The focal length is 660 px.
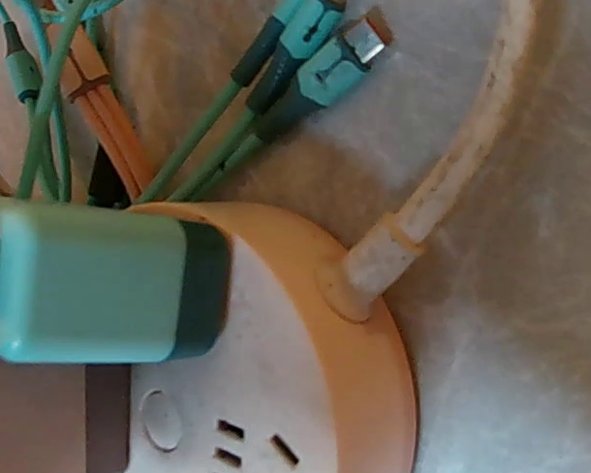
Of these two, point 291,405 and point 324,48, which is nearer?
point 291,405

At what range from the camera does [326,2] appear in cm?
13.9

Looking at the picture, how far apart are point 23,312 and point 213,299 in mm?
38

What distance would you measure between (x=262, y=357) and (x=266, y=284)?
0.014 metres

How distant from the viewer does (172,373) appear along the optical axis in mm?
137

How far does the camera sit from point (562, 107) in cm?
11.0

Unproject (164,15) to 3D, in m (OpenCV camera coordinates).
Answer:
(-0.039, -0.066, 0.186)

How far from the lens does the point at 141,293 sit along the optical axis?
0.360 feet

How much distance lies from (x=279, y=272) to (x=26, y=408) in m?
0.061

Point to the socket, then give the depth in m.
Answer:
(344,344), 0.119 m

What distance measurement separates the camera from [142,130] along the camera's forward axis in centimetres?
19.3

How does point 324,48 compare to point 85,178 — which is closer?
point 324,48

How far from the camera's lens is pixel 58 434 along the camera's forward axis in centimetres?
13.2

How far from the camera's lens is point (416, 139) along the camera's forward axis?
0.433 ft

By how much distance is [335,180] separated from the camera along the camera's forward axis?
0.146 m

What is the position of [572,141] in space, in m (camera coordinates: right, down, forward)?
(0.051, -0.016, 0.110)

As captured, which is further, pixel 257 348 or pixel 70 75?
pixel 70 75

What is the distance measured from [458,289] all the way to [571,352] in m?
0.027
